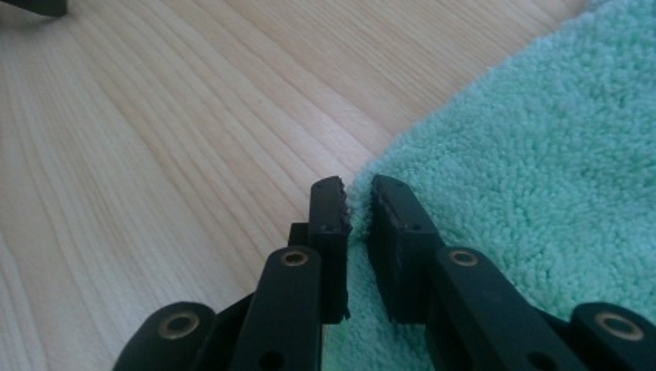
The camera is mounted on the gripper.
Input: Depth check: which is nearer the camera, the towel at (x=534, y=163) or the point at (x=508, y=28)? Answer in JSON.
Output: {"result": "towel at (x=534, y=163)"}
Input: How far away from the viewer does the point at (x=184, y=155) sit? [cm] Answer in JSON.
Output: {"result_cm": 14}
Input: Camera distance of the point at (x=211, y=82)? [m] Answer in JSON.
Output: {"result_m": 0.15}
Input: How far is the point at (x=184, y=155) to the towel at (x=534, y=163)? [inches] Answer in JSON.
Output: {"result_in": 5}
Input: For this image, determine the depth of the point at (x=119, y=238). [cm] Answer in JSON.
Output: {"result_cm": 13}
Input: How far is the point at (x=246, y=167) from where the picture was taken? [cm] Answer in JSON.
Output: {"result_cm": 13}
